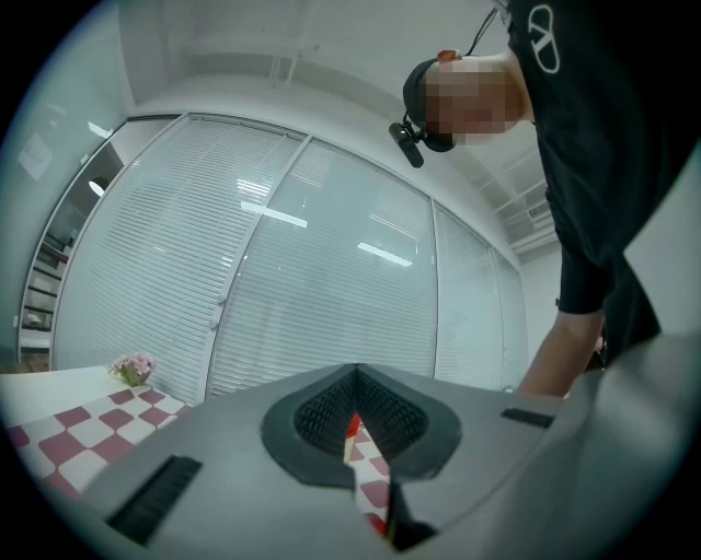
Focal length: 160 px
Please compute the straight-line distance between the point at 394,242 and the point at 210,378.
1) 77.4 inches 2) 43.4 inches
2

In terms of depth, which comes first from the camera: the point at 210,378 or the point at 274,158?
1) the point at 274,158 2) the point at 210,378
2

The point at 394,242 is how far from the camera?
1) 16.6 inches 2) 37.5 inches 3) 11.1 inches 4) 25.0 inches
2

